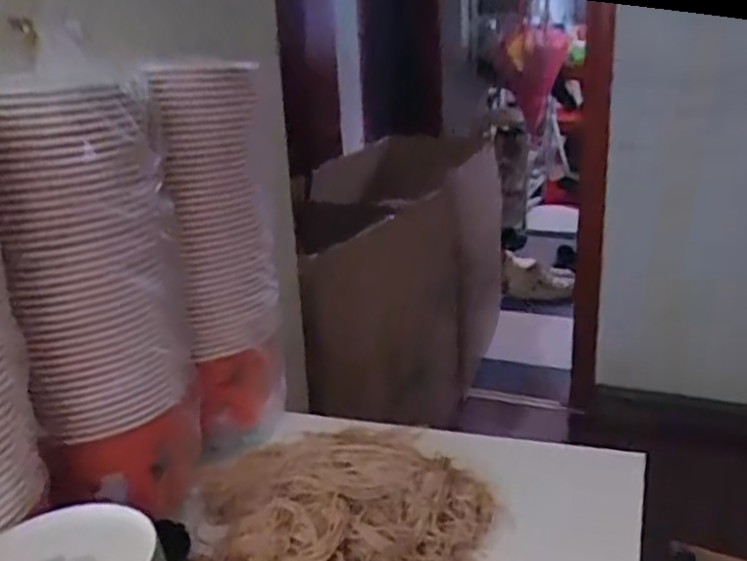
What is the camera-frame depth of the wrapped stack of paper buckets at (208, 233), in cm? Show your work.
Opposite edges: (200, 61), (261, 438)
Physical size across the line of sight ≈ 40.3 cm
Size in the image = √((261 - 200)² + (438 - 61)²) = 382 px
Focal length ≈ 720 px
Distance from the camera = focal length × physical size / size in the image = 720 × 40.3 / 382 = 76.0 cm
